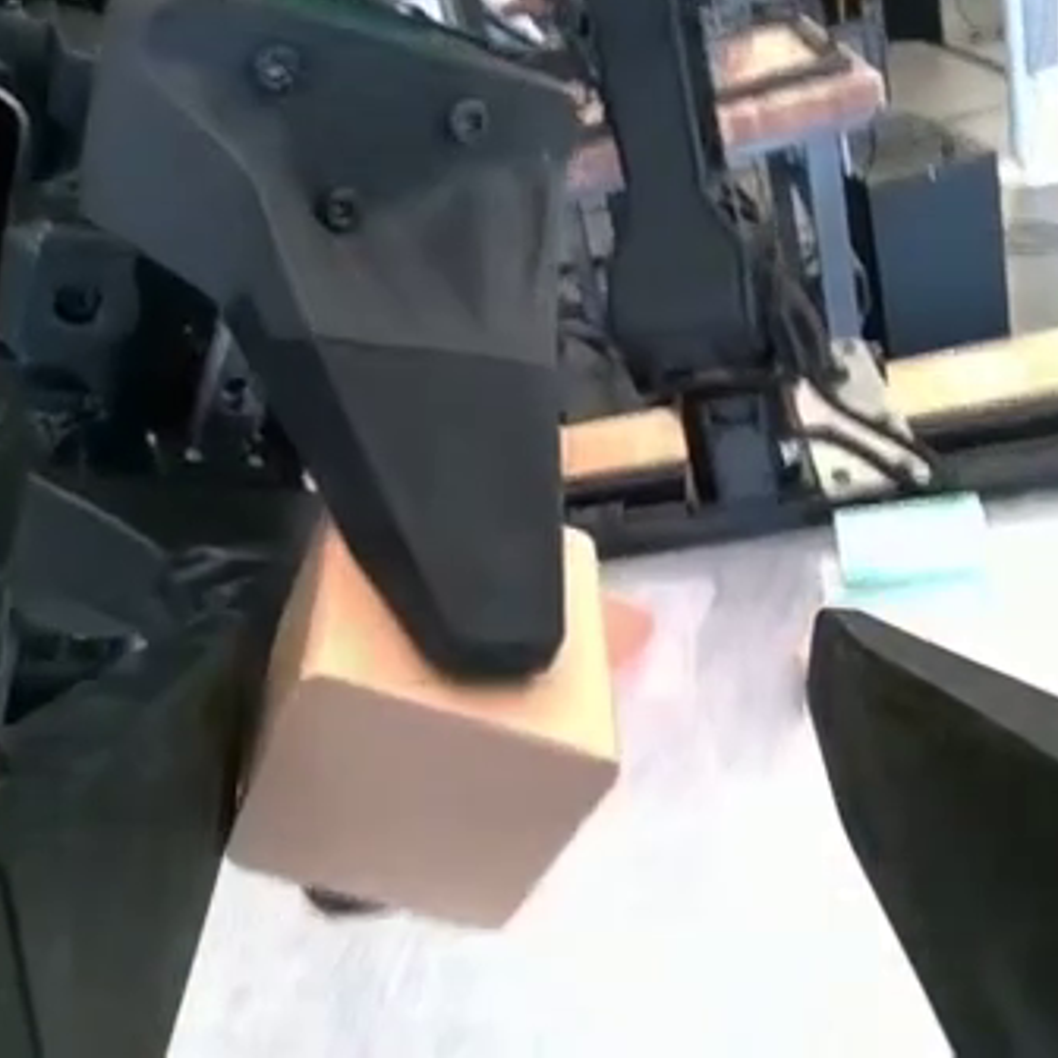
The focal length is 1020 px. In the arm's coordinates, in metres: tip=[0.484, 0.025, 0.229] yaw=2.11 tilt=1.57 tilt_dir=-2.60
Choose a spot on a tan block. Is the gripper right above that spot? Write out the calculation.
Tan block: at (429, 785)
Going straight down, the gripper lands at: (522, 660)
Error right in the picture ≈ -0.010 m
Error up in the picture ≈ -0.020 m
Picture right, in the arm's axes = (cos(yaw), sin(yaw)) = (cos(2.11), sin(2.11)) = (-0.513, 0.858)
Picture up, in the arm's axes = (-sin(yaw), cos(yaw)) = (-0.858, -0.513)
Move = error right × picture right + error up × picture up = -0.010 × (-0.513, 0.858) + (-0.020) × (-0.858, -0.513) = (0.022, 0.002) m
Goal = tip + move = (0.484, 0.025) + (0.022, 0.002) = (0.506, 0.027) m
Length of the move = √(0.022² + 0.002²) = 0.022 m
Lined up (within 0.02 m)? 0.022 ≥ 0.02, so no
